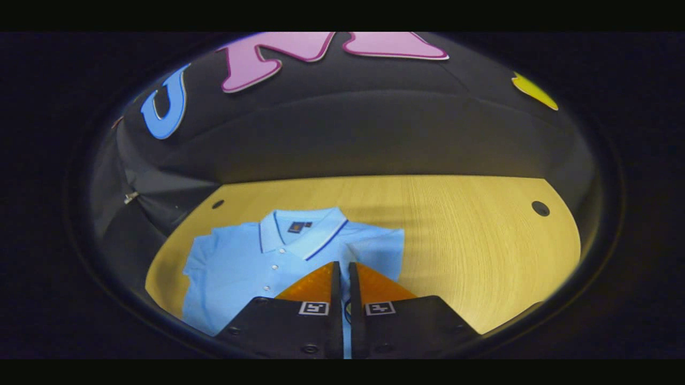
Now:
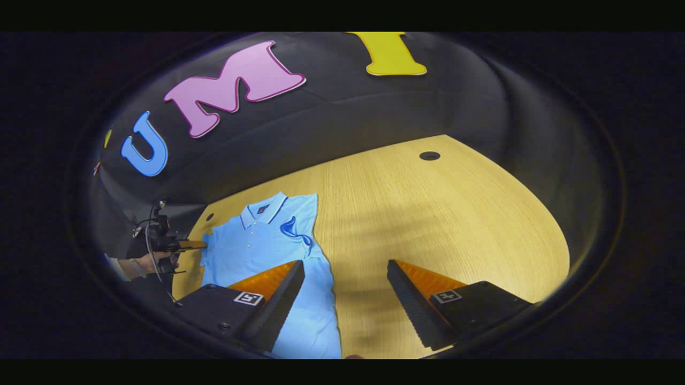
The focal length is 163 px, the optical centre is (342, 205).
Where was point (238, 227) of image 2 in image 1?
[251, 244]
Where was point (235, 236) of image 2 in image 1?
[240, 258]
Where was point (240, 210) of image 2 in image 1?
[261, 213]
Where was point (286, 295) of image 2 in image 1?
on the gripper
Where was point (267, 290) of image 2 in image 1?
on the gripper
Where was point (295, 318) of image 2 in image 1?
out of view
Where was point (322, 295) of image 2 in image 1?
out of view
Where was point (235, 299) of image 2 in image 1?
on the gripper
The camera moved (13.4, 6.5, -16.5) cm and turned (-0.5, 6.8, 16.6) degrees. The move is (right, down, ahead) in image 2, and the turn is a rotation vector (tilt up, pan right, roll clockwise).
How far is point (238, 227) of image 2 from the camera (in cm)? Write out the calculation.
Match in image 1: (251, 244)
Lens distortion: too large to triangulate
Depth by eye ≈ 41.7 cm
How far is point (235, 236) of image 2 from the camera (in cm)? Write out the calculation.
Match in image 1: (240, 258)
Lens distortion: too large to triangulate
Depth by eye ≈ 39.0 cm
